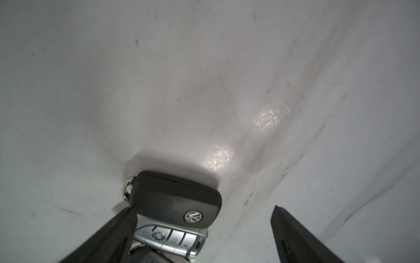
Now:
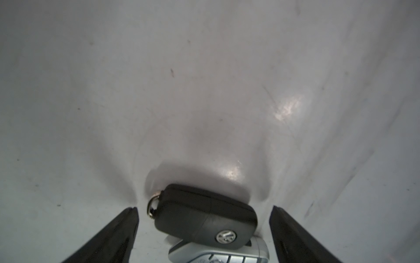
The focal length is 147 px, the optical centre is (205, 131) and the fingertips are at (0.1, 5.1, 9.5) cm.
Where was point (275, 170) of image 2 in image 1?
[223, 158]
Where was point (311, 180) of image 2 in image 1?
[252, 173]
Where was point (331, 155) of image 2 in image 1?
[270, 153]
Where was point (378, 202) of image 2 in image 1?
[303, 200]
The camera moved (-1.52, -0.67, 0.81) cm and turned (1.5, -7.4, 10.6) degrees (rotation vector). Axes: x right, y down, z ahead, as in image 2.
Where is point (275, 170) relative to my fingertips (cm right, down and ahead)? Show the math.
Match in image 1: (223, 158)
Lens distortion: small
With the camera's turn undone = (223, 158) rotated by (-1.5, 7.4, -10.6) degrees = (248, 157)
Shift in x = 248 - 275 = -27 px
Pixels from centre = 248 - 205 = 43 px
Depth = (focal length × move right - pixels from centre × move ahead) / shift = (147 × (-1.52) - 43 × 0.81) / (-27) = (-223.44 - 34.83) / (-27) = -258.27 / (-27) = 9.6 cm
Right of the camera = (x - centre x) × depth / focal length = (275 - 205) × 9.6 / 147 = 4.6 cm
Down from the camera = (y - centre y) × depth / focal length = (170 - 131) × 9.6 / 147 = 2.5 cm
Offset = (right, down, depth) - fingertips = (4.6, 2.5, 9.6) - (0.1, 5.1, 9.5) = (4.5, -2.6, 0.1) cm
Between the fingers? no
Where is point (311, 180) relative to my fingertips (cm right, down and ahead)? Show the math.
Match in image 1: (252, 173)
Lens distortion: small
With the camera's turn undone = (252, 173) rotated by (-1.5, 7.4, -10.6) degrees = (282, 168)
Shift in x = 282 - 311 = -29 px
Pixels from centre = 282 - 205 = 77 px
Depth = (focal length × move right - pixels from centre × move ahead) / shift = (147 × (-1.52) - 77 × 0.81) / (-29) = (-223.44 - 62.37) / (-29) = -285.81 / (-29) = 9.9 cm
Right of the camera ≈ 7.2 cm
Down from the camera ≈ 3.1 cm
Offset = (right, down, depth) - fingertips = (7.2, 3.1, 9.9) - (0.1, 5.1, 9.5) = (7.1, -2.0, 0.4) cm
Between the fingers? no
